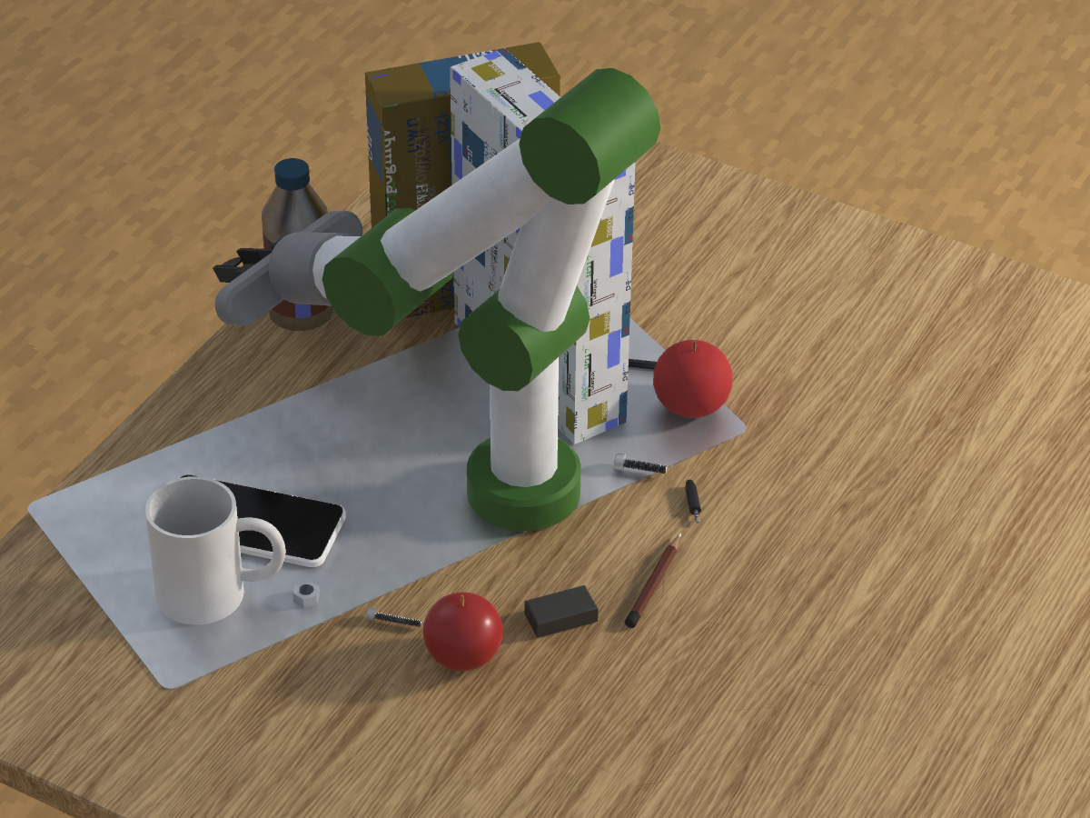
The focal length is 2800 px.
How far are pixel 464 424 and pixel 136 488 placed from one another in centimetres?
28.7

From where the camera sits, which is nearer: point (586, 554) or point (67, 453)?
point (586, 554)

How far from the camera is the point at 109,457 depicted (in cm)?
238.5

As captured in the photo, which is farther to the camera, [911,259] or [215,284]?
[215,284]

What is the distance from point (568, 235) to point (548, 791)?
0.418 m

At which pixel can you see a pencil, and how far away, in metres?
(652,583), 2.261 metres

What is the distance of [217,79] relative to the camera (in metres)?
4.219

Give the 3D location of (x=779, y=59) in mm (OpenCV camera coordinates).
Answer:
(358, -533, 4270)

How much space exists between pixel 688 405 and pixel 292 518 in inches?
13.88

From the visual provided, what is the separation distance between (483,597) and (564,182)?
35.0cm

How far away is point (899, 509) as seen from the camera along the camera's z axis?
2.343 meters

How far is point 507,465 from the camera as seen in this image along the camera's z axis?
7.534 ft

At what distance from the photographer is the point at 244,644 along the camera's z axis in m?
2.217

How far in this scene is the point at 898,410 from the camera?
2439 millimetres

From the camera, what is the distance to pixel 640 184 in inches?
105.75

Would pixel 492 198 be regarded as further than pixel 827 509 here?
No

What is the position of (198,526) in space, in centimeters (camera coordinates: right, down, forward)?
(-27.9, 9.5, 225.5)

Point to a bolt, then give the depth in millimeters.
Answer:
[637,464], 2367 millimeters

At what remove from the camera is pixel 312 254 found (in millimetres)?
2261
